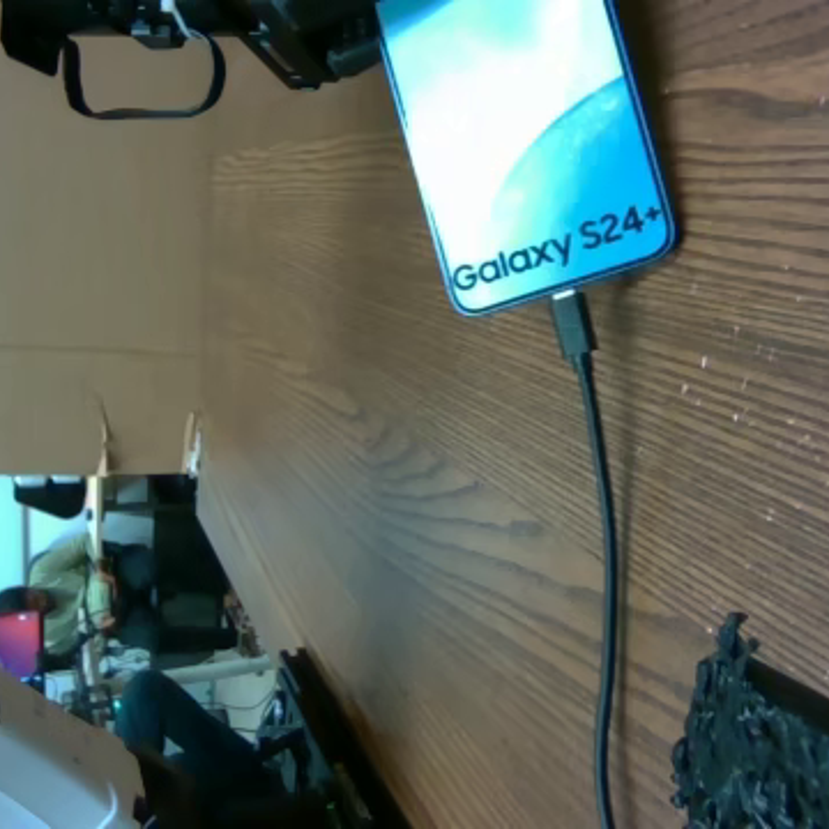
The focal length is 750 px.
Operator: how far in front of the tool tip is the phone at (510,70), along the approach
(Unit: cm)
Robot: 20.6 cm
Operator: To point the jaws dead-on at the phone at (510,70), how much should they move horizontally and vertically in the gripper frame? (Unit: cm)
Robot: right 5.7 cm / up 7.2 cm
